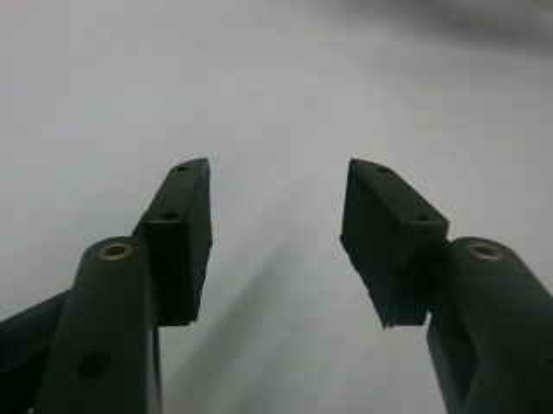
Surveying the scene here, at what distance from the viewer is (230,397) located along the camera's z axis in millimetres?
120

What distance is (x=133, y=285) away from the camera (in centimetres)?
6.5

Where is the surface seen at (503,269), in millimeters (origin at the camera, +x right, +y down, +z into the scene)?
(42, 12, 71)

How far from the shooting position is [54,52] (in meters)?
0.178

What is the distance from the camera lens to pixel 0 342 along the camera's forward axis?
59 mm

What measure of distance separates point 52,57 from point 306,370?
182 mm

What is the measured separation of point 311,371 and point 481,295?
80 mm

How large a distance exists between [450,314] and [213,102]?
0.144m

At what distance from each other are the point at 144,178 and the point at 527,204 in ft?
0.585

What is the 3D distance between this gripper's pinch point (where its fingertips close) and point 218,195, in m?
0.054

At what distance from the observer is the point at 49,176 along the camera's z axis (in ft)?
0.478

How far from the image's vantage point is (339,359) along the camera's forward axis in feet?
0.435

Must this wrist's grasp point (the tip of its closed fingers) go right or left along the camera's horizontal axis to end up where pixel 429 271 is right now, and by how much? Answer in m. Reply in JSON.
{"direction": "right", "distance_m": 0.034}

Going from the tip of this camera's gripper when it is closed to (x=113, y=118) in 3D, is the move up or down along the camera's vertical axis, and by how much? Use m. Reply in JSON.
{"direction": "up", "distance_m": 0.036}

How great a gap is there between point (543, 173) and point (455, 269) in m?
0.163

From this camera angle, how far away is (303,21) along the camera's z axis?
224 mm

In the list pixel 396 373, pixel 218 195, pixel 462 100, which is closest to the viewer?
pixel 396 373

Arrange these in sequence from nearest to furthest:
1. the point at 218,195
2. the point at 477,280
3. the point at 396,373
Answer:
the point at 477,280
the point at 396,373
the point at 218,195

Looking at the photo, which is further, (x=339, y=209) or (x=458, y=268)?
(x=339, y=209)

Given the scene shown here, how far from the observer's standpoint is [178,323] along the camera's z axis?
3.33 inches

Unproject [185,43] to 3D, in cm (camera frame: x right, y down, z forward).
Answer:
(-4.9, -8.7, 19.7)

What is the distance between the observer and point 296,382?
126 mm

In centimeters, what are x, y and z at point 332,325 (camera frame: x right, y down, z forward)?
(2.0, 4.3, 13.8)

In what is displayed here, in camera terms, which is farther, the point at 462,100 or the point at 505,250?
the point at 462,100

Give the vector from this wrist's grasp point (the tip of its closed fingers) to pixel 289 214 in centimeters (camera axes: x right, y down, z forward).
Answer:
(0.6, 0.8, 5.0)

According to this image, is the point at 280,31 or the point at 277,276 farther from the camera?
the point at 280,31

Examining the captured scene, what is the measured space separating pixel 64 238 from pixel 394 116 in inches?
6.48
